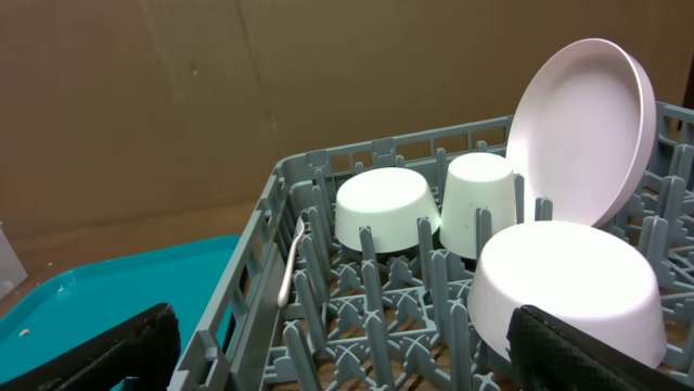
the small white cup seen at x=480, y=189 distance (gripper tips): 9.8 in
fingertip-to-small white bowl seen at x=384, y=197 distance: 10.4 in
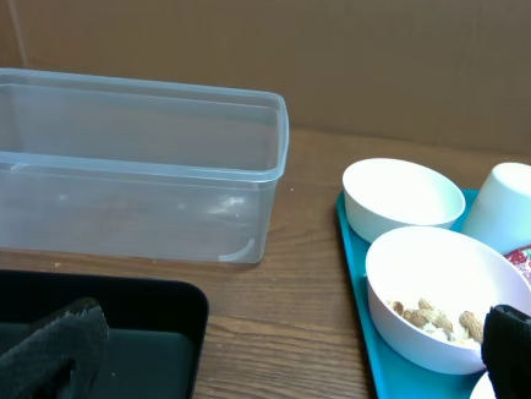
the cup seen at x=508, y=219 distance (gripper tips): 12.6 in
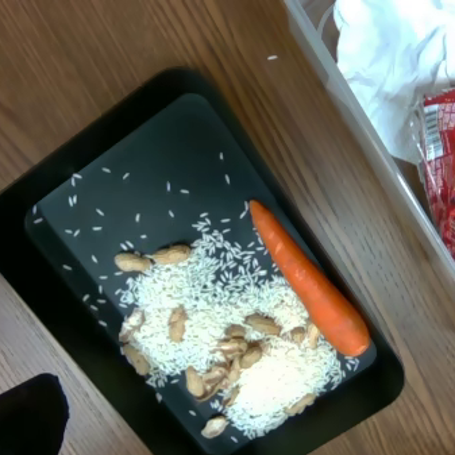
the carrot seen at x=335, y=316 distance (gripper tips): 8.8 in
